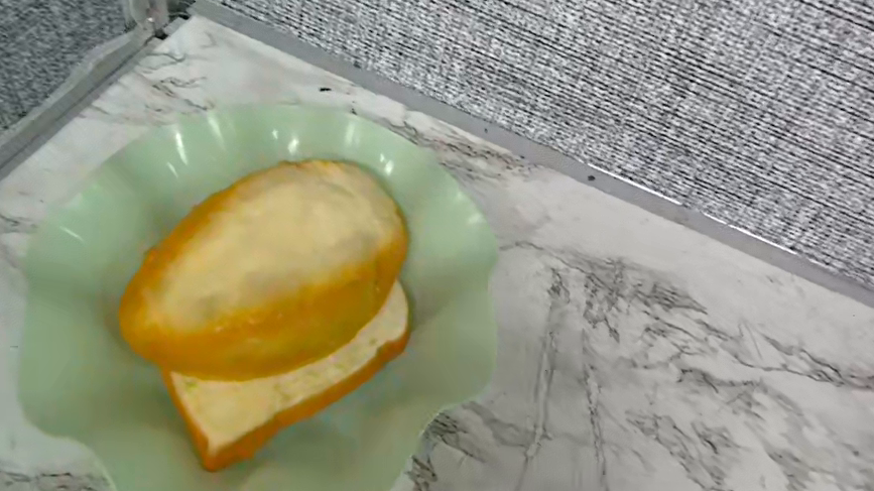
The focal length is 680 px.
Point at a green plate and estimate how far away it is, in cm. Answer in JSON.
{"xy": [333, 459], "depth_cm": 31.5}
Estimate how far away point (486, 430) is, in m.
0.37
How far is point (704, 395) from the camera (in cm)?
40.6
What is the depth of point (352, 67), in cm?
52.5
